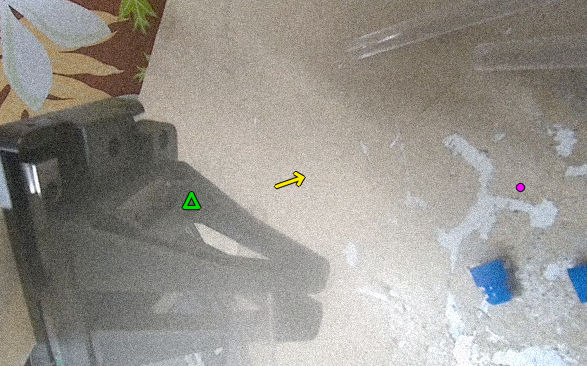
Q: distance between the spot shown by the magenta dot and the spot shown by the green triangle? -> 17.5cm.
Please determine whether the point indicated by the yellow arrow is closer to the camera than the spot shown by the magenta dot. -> No.
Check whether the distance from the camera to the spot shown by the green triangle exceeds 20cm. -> No.
